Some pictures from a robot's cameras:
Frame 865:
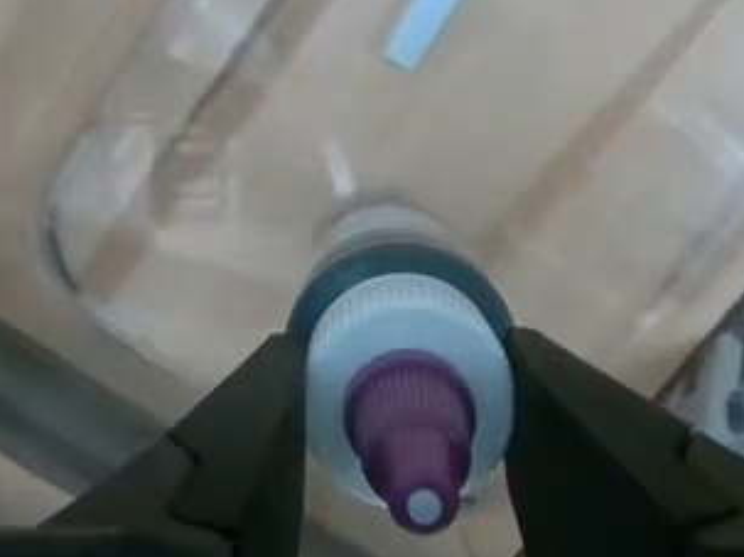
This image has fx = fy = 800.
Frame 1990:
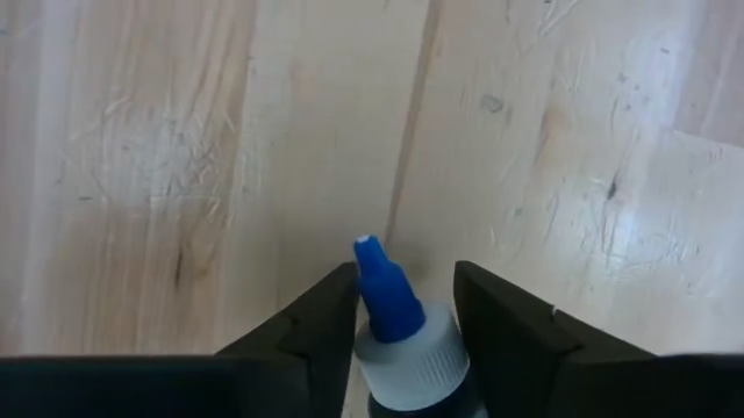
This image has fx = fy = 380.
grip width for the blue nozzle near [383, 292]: 1 cm.
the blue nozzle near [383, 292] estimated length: 3 cm.
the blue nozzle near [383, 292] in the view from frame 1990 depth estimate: 9 cm.
